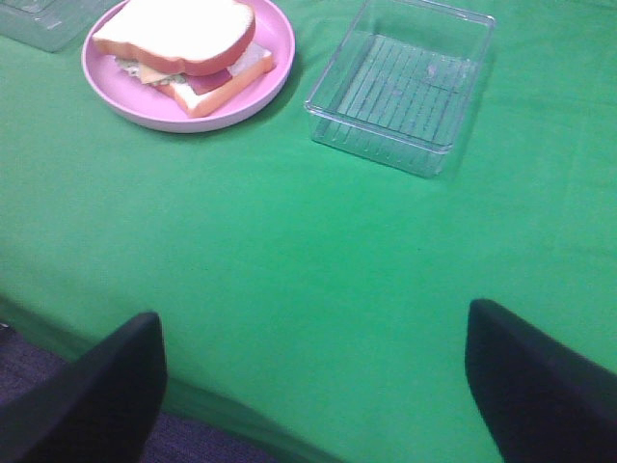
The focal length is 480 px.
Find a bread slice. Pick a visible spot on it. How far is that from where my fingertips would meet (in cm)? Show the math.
Where the fingertips would meet: pixel (309, 339), depth ≈ 12.0 cm
Bread slice: pixel (194, 38), depth ≈ 44.8 cm
Ahead = object depth - fingertip depth = 44.8 - 12.0 = 32.8 cm
Right of the fingertips ≈ -10.6 cm
Down from the fingertips ≈ -19.4 cm
Distance = √(ahead² + right² + down²) = √(32.8² + (-10.6)² + (-19.4)²) = 39.6 cm
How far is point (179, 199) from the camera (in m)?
0.41
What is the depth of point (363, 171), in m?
0.44
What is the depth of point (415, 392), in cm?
33.3
